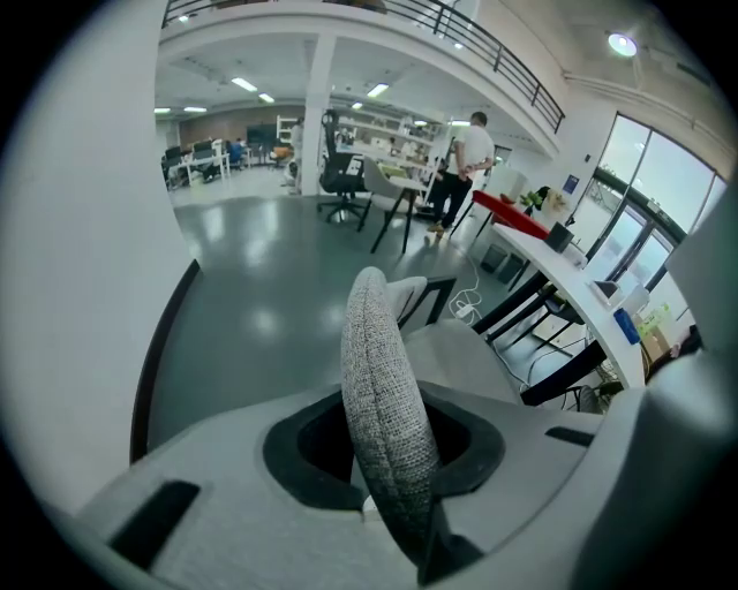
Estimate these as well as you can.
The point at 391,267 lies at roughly 1.44 meters from the camera.
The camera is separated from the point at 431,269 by 1.56 meters.
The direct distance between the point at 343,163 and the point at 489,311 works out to 2.23 meters.
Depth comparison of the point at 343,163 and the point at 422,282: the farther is the point at 343,163.
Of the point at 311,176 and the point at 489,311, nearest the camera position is the point at 489,311.
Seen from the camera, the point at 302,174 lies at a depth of 2.04 meters.
